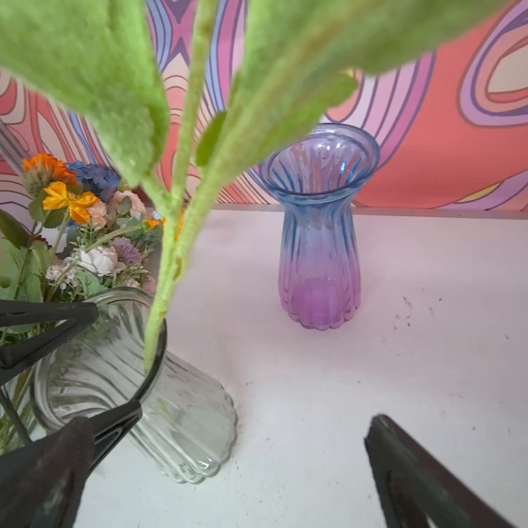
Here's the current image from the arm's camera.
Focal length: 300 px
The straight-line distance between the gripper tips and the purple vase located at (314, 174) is 25.7 centimeters.
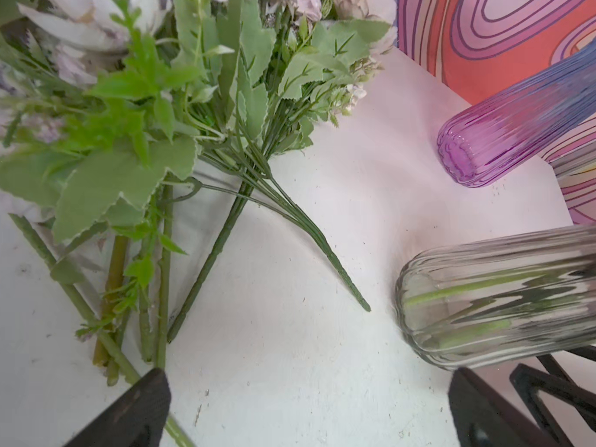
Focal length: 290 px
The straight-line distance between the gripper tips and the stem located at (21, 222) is 17.3 centimeters.
